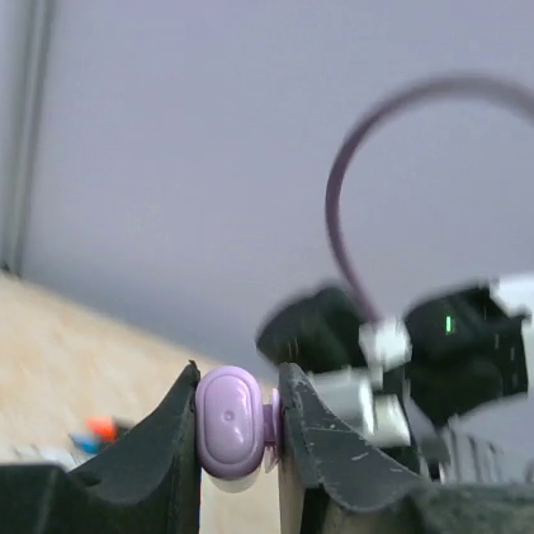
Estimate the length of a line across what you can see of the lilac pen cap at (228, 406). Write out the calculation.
Physical size ≈ 2.4 cm
Edges: (226, 365), (233, 479)
Apparent size = √((233 - 226)² + (479 - 365)²) = 114 px
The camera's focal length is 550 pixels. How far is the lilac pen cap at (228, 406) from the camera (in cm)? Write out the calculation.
Depth = focal length × physical size / apparent size = 550 × 2.4 / 114 = 11.6 cm
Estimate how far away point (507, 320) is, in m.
0.34
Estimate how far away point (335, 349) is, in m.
0.34
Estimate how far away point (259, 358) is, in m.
0.82
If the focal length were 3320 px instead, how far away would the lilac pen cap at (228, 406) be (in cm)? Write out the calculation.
Depth = focal length × physical size / apparent size = 3320 × 2.4 / 114 = 69.9 cm
